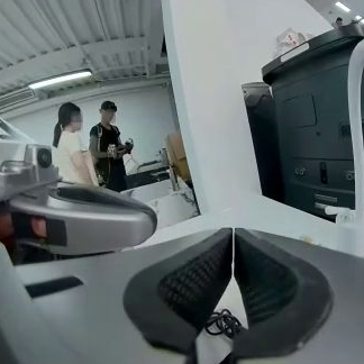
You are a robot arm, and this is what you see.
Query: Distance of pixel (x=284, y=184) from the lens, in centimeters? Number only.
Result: 73.0
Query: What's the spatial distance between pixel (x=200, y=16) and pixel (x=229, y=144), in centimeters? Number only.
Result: 53.7
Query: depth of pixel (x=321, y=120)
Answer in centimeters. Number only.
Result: 42.8
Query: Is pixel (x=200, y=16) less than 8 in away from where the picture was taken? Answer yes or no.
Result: No.
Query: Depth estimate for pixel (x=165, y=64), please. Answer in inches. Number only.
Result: 116.6
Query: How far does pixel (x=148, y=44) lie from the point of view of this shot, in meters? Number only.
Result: 2.203
